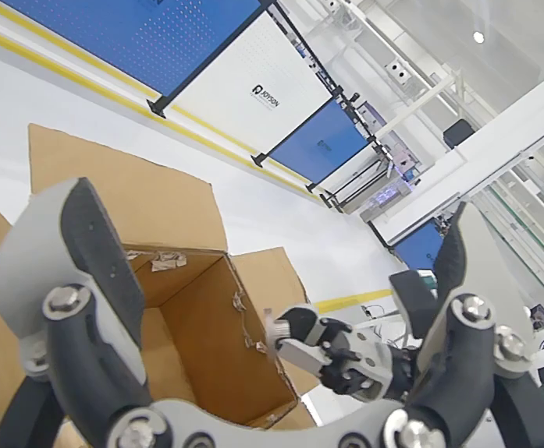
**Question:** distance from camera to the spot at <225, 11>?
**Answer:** 2258 mm

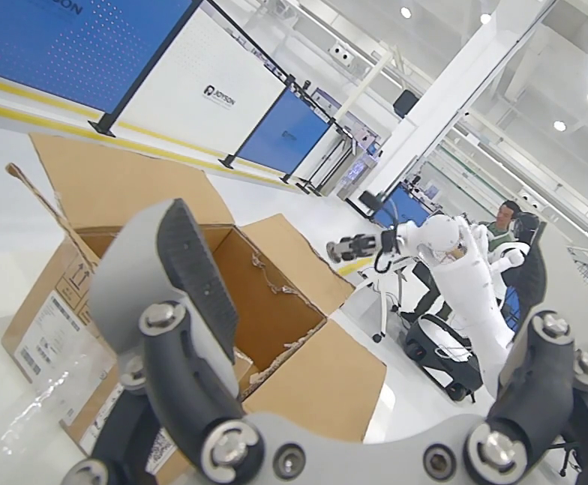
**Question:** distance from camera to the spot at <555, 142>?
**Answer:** 7450 mm

